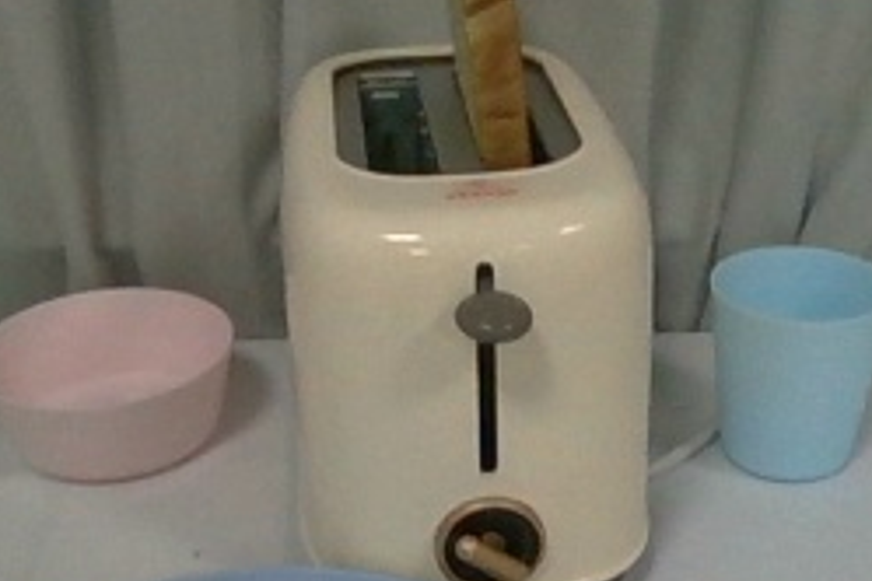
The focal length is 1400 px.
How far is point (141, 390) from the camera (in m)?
0.672
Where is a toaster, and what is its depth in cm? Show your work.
Position in the image: (467, 299)
Endpoints: (288, 323), (649, 323)
Size in the image = 649 - 288 = 361 px
Actual size ~ 12.5 cm
Distance from the camera = focal length * actual size / size in the image = 1400 * 12.5 / 361 = 48.5 cm
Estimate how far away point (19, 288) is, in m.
0.704
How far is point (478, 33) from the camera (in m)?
0.500
